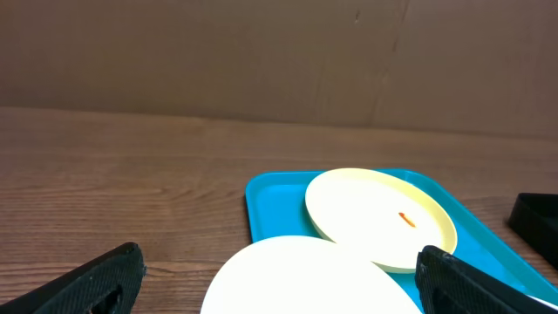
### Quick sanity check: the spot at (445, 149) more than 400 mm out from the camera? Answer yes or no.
yes

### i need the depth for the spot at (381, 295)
256 mm

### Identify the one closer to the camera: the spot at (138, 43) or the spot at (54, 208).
the spot at (54, 208)

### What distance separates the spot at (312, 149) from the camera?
528 mm

